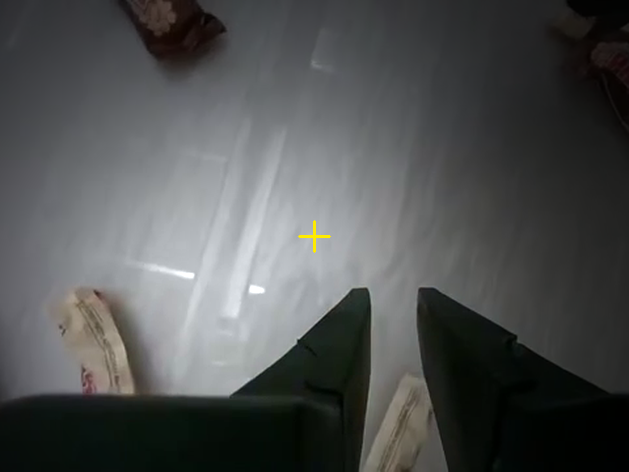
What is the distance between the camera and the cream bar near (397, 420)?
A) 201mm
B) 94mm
A)
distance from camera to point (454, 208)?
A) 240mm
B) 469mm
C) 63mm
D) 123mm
A)
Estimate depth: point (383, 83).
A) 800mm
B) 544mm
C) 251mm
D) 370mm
C)
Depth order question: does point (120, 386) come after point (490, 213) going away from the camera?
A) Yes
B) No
B)
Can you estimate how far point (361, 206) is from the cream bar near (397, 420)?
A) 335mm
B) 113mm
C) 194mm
B)
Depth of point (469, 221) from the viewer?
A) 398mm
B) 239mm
B)
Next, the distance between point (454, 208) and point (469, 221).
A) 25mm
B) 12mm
B)
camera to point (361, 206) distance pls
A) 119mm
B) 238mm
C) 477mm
B)
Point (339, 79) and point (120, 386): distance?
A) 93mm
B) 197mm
B)
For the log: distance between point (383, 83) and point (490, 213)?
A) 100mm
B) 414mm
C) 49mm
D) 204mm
A)
